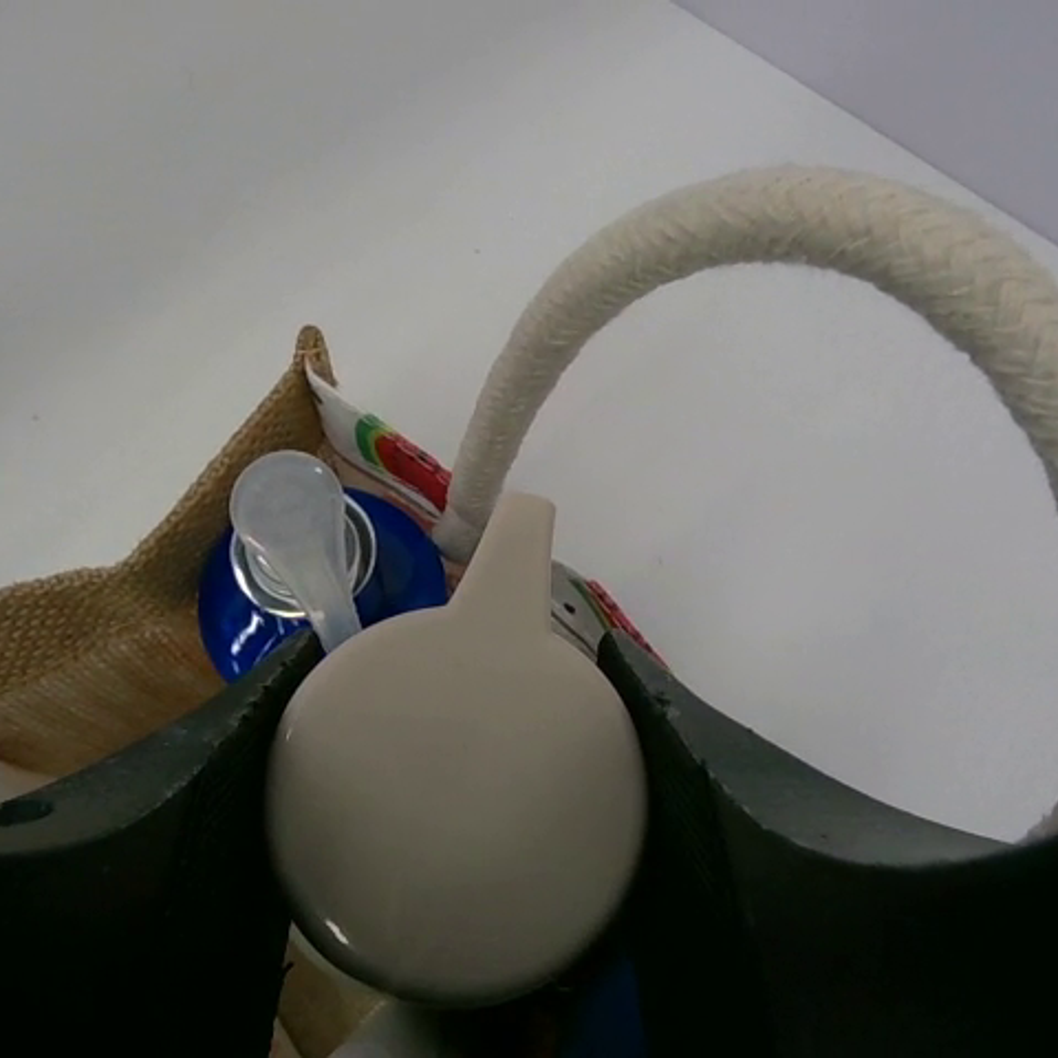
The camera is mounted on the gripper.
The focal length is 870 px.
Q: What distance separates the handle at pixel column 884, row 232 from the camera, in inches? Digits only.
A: 3.2
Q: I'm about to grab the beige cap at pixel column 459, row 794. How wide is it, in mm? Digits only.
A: 45
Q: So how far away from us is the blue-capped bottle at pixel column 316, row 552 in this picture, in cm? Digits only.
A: 14.6
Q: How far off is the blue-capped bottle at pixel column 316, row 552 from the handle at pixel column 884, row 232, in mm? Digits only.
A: 97
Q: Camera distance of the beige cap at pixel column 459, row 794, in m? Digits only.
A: 0.100
